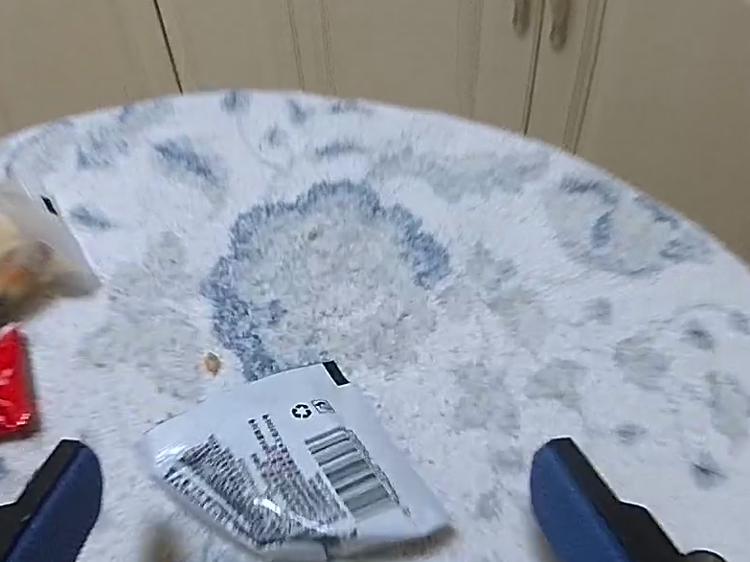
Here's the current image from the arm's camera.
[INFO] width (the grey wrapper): 48mm.
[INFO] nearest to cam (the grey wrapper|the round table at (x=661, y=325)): The grey wrapper.
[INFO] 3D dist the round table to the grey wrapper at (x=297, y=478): 114mm.
